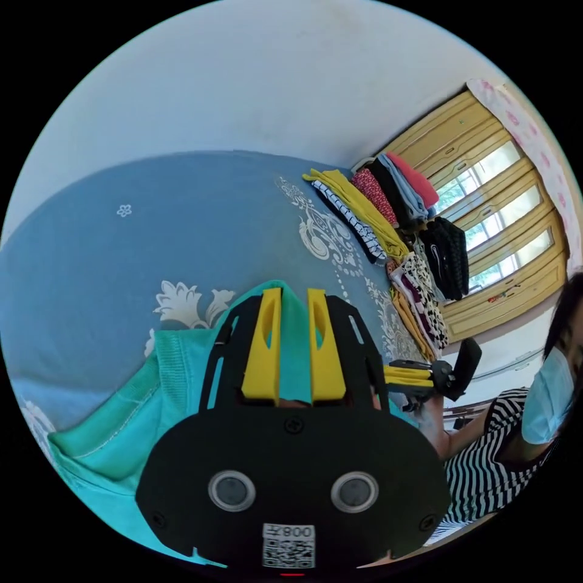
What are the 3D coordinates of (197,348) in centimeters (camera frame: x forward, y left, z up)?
(16.1, 10.3, -5.4)

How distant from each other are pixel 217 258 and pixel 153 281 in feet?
0.320

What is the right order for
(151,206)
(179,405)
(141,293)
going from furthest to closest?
1. (151,206)
2. (141,293)
3. (179,405)

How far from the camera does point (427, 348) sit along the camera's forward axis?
555mm

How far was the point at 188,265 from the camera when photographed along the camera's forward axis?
7.99 inches

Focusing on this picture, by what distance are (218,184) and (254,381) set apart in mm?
367

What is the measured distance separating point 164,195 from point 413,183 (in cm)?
108.1

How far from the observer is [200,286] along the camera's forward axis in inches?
8.08

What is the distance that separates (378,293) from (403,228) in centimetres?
63.9

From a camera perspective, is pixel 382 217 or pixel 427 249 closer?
pixel 382 217

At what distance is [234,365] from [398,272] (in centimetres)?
67.6

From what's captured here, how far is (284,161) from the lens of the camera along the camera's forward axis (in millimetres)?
502

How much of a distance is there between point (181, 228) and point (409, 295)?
0.685 m

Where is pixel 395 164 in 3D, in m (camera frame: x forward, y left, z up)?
(0.661, -0.557, 0.727)

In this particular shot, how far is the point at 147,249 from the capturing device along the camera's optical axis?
0.170 meters

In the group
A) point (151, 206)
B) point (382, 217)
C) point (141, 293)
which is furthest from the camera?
point (382, 217)

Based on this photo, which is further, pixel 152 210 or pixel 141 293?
pixel 152 210

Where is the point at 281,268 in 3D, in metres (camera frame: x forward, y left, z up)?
(0.305, 0.022, 0.054)

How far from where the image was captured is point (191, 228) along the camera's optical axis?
0.721 feet

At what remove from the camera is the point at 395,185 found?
0.717 meters

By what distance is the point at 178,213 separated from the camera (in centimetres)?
21.2

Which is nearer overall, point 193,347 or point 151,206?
point 193,347

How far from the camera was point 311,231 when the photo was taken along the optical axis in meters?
0.412
